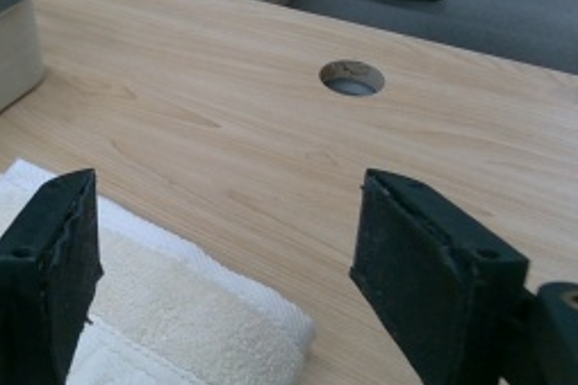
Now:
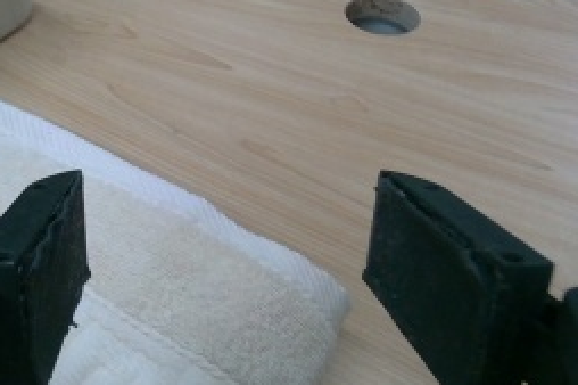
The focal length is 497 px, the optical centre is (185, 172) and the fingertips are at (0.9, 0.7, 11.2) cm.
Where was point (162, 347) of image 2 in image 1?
[159, 365]
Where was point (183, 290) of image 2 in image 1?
[176, 319]
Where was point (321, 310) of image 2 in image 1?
[290, 336]
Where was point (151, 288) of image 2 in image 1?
[150, 317]
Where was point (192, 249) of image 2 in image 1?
[183, 285]
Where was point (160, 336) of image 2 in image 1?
[157, 356]
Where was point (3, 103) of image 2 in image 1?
[23, 160]
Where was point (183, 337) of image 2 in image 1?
[175, 357]
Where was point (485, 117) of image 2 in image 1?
[438, 169]
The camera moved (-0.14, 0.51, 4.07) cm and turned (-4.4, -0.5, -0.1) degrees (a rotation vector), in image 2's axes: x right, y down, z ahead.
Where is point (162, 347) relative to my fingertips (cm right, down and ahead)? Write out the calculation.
In image 1: (159, 365)
Lens distortion: small
Without the rotation = (159, 365) rotated by (4.4, 0.5, 0.1) degrees = (164, 322)
Disparity in y = 322 - 347 = -25 px
Pixels from centre = 322 - 172 = 150 px
Depth = (focal length * move down - pixels from centre * move ahead) / disparity = (497 * 0.51 - 150 * 4.07) / (-25) = (253.47 - 610.5) / (-25) = -357.03 / (-25) = 14.3 cm
Right of the camera = (x - centre x) * depth / focal length = (162 - 185) * 14.3 / 497 = -0.7 cm
Down from the camera = (y - centre y) * depth / focal length = (347 - 172) * 14.3 / 497 = 5.0 cm
From the fingertips = (right, down, depth) - fingertips = (-0.7, 5.0, 14.3) - (0.9, 0.7, 11.2) = (-1.6, 4.3, 3.1) cm
Between the fingers? no
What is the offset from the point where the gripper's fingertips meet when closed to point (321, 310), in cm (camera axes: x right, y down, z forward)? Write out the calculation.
In image 1: (290, 336)
Lens distortion: small
Without the rotation = (290, 336) rotated by (4.4, 0.5, 0.1) degrees = (292, 295)
Disparity in x = 292 - 321 = -29 px
Pixels from centre = 292 - 185 = 107 px
Depth = (focal length * move right - pixels from centre * move ahead) / disparity = (497 * (-0.14) - 107 * 4.07) / (-29) = (-69.58 - 435.49) / (-29) = -505.07 / (-29) = 17.4 cm
Right of the camera = (x - centre x) * depth / focal length = (321 - 185) * 17.4 / 497 = 4.8 cm
Down from the camera = (y - centre y) * depth / focal length = (310 - 172) * 17.4 / 497 = 4.8 cm
From the fingertips = (right, down, depth) - fingertips = (4.8, 4.8, 17.4) - (0.9, 0.7, 11.2) = (3.9, 4.1, 6.2) cm
Between the fingers? no
